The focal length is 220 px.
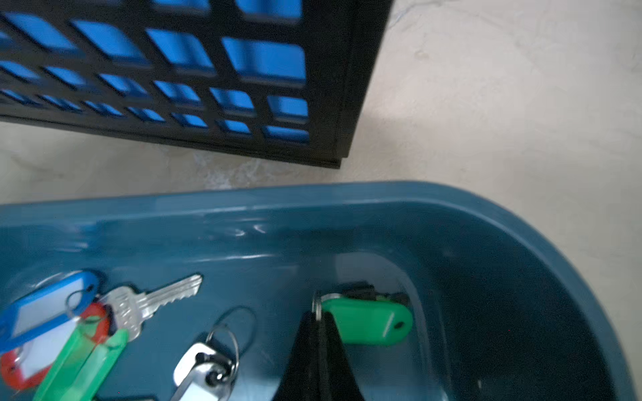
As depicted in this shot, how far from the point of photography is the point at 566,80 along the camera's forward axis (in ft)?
0.464

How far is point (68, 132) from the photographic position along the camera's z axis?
13.8 centimetres

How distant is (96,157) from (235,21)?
13.9 cm

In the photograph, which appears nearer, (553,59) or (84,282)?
(84,282)

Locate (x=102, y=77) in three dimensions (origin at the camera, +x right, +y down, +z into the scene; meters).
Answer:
(-0.080, -0.042, 0.084)

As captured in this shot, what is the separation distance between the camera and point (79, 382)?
0.344 feet

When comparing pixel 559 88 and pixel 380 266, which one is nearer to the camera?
pixel 380 266

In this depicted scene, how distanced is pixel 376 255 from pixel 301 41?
96 millimetres

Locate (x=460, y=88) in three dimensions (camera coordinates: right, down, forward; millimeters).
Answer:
(89, -64, 141)

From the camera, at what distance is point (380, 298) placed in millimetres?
111

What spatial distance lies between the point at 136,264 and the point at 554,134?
24.7 centimetres

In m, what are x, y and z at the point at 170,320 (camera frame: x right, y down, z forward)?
(-0.074, 0.058, 0.114)

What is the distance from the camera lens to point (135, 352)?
0.366ft

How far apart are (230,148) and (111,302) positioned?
93 mm

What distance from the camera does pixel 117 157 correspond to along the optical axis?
0.441ft

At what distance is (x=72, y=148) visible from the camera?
0.445 feet

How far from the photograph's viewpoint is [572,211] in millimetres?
127

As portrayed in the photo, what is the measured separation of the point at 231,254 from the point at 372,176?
87 mm

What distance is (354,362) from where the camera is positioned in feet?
0.359

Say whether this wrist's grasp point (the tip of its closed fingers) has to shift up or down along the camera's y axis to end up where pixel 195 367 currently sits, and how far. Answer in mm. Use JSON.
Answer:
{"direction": "down", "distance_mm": 24}

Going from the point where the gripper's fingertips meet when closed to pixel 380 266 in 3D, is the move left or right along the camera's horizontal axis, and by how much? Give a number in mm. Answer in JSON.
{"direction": "right", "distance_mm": 32}

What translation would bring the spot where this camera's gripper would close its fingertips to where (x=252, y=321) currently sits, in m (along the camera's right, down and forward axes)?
(-0.033, 0.007, 0.019)

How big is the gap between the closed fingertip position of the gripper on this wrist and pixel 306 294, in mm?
22
